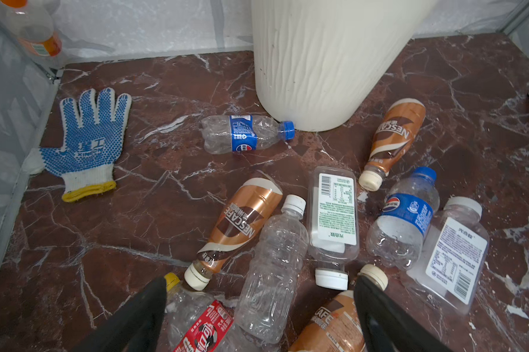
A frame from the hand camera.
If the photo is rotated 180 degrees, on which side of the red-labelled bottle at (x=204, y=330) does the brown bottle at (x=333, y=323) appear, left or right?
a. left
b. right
a

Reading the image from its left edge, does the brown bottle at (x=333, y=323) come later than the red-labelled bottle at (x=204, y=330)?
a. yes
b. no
a

